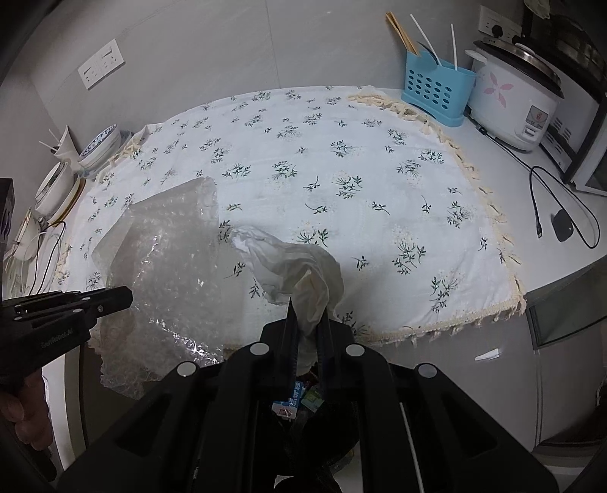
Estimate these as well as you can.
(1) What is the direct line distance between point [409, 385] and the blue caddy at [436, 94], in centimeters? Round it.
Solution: 53 cm.
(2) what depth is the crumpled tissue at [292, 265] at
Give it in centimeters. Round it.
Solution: 12 cm.
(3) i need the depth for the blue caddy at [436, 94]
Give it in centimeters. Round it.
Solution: 36 cm.
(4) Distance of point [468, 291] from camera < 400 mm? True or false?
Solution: True.
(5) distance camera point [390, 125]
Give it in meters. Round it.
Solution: 0.38 m.
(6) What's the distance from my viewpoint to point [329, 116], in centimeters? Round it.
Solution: 41 cm.
